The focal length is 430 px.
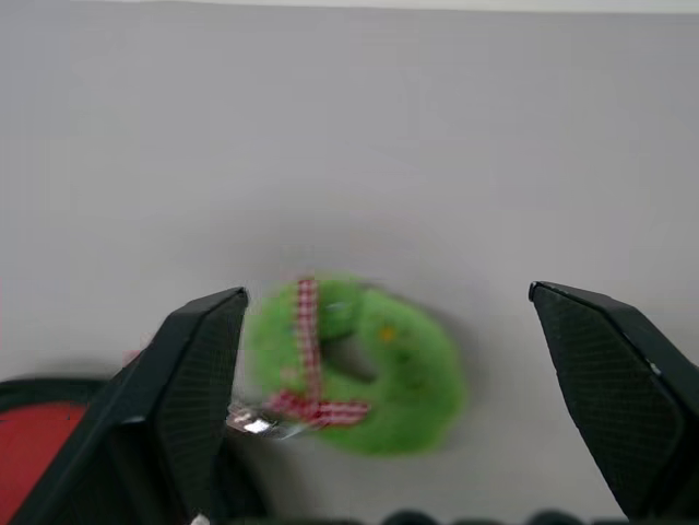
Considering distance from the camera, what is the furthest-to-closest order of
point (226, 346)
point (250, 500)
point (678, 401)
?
1. point (250, 500)
2. point (226, 346)
3. point (678, 401)

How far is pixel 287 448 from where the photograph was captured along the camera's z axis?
0.147 m

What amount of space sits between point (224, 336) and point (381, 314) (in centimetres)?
8.5

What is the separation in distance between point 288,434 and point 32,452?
0.097 m

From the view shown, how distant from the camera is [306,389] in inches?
6.05

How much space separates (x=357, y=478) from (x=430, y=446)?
0.026 meters

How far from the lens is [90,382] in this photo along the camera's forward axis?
0.166 meters

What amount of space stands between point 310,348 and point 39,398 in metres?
0.109

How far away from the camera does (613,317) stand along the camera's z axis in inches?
2.96

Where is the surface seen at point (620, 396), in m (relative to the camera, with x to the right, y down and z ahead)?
(0.046, 0.022, 0.071)

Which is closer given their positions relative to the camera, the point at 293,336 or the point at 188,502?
the point at 188,502

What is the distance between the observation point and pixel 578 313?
3.32 inches

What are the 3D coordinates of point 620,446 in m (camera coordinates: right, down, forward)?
(0.046, 0.031, 0.071)

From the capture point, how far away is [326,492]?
13.7cm

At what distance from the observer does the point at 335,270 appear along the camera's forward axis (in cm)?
17.8

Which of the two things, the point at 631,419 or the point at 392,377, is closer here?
the point at 631,419

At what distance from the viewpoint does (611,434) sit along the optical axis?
74mm

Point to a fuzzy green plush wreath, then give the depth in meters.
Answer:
(351, 366), 0.164 meters
